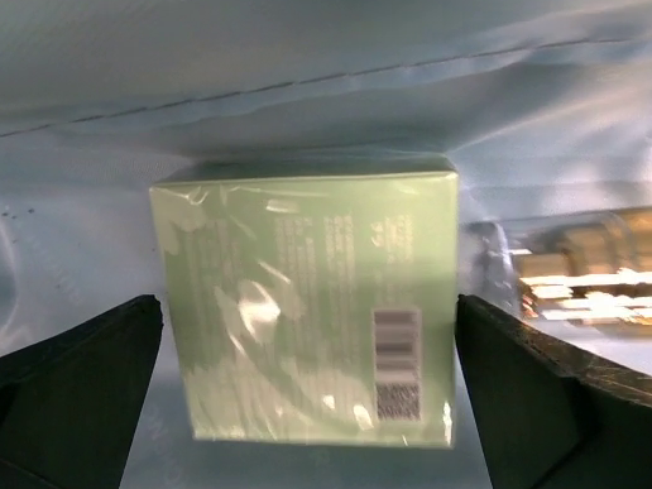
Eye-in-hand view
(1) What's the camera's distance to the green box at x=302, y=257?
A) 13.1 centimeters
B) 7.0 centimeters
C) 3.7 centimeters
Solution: A) 13.1 centimeters
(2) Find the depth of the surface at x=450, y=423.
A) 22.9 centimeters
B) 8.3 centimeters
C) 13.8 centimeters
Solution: C) 13.8 centimeters
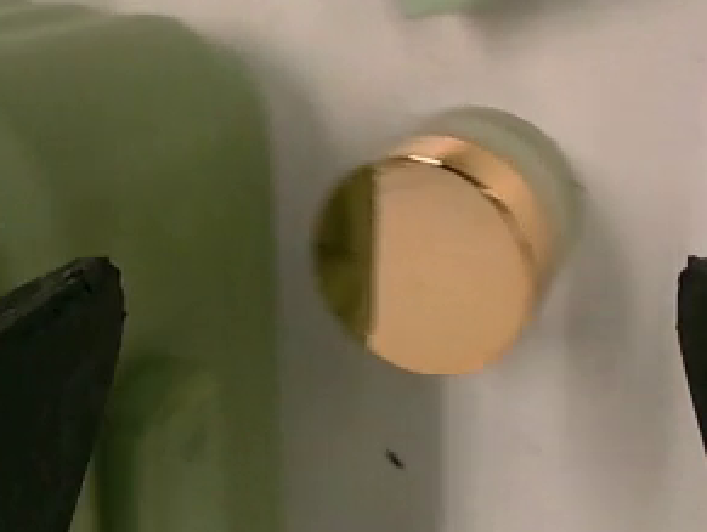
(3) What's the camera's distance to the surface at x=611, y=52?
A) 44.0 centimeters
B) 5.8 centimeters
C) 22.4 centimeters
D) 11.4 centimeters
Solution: C) 22.4 centimeters
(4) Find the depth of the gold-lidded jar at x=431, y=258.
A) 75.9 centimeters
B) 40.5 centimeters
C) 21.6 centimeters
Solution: C) 21.6 centimeters
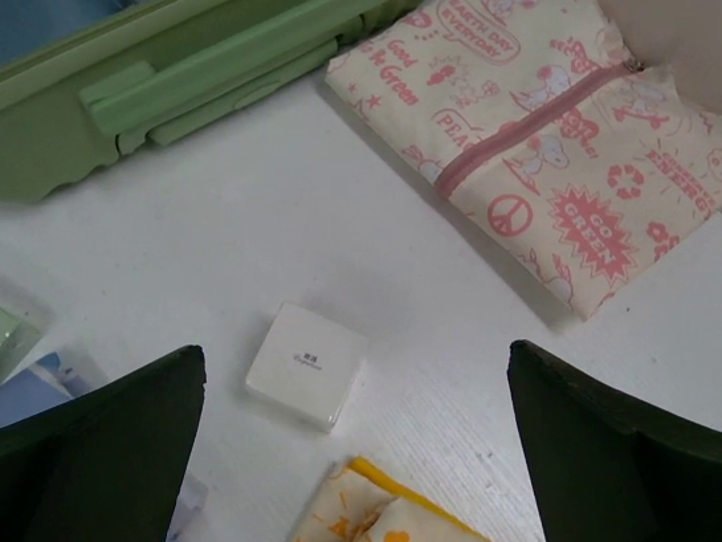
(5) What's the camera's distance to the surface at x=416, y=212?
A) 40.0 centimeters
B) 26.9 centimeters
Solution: A) 40.0 centimeters
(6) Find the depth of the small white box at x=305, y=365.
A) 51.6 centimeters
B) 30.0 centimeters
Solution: B) 30.0 centimeters
